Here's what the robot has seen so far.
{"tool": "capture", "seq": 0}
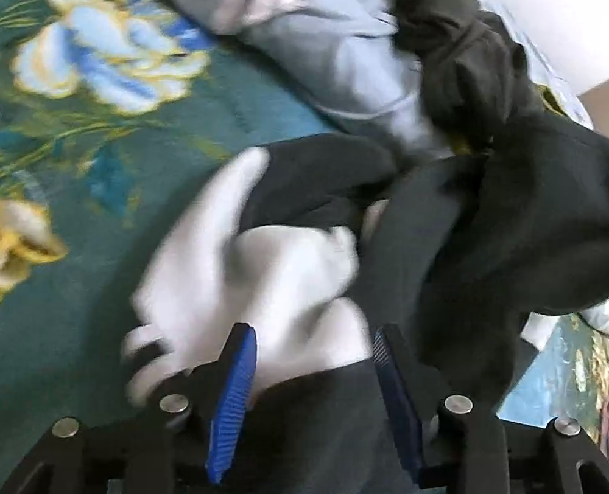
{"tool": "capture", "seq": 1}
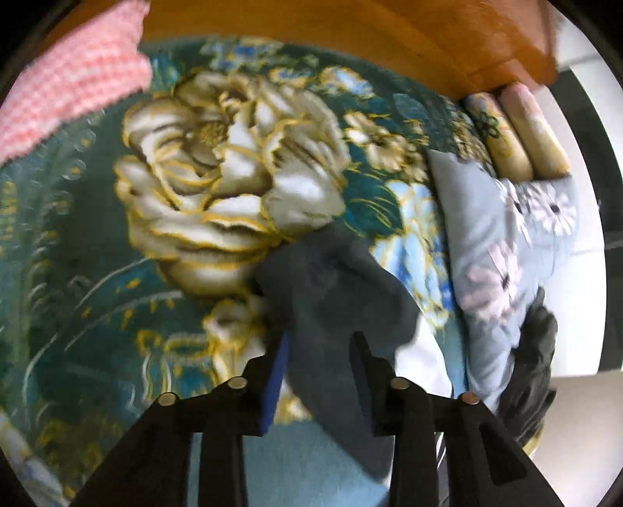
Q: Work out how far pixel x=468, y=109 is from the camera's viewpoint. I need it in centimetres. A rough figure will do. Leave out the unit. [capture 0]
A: 34
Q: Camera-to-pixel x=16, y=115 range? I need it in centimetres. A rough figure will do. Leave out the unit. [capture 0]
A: 19
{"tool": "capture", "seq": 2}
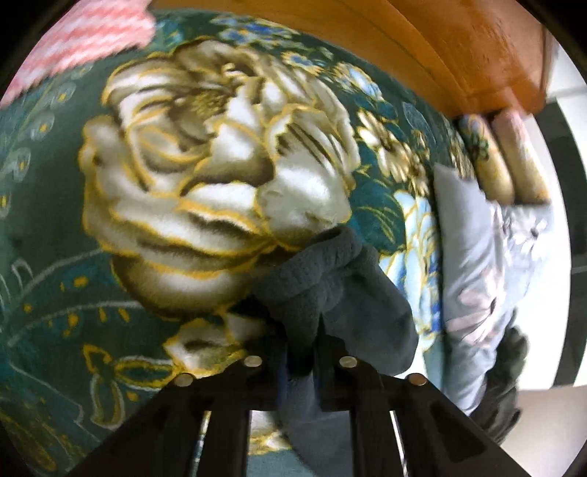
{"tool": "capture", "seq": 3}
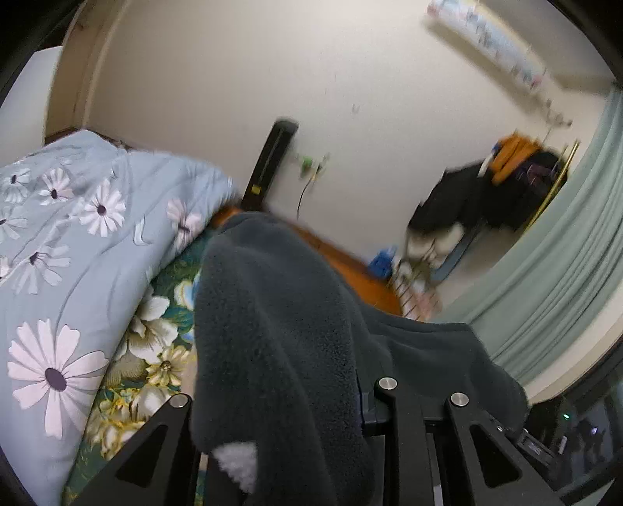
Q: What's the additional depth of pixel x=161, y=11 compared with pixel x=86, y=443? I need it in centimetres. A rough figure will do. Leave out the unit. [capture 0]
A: 21
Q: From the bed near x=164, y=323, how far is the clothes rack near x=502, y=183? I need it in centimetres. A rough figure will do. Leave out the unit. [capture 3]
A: 159
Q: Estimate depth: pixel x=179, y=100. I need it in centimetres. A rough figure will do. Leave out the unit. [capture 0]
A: 26
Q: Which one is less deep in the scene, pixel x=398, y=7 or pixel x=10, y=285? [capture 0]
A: pixel x=10, y=285
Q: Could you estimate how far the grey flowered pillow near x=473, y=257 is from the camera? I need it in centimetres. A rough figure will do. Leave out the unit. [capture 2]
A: 22
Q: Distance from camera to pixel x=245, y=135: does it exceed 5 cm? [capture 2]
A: Yes.
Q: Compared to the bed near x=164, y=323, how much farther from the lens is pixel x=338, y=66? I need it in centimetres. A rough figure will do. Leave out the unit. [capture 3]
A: 59
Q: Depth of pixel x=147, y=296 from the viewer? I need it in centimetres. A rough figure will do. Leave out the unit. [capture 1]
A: 12
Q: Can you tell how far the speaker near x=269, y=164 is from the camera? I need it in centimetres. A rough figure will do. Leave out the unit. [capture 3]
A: 122
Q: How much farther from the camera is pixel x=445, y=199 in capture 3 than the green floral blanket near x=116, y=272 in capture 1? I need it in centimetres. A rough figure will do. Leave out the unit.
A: 112
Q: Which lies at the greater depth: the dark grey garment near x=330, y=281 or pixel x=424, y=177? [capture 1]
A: pixel x=424, y=177
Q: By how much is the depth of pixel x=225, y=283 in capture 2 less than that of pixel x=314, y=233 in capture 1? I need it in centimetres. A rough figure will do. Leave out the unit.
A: 5
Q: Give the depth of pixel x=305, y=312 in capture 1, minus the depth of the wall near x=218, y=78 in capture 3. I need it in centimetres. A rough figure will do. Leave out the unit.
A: -88
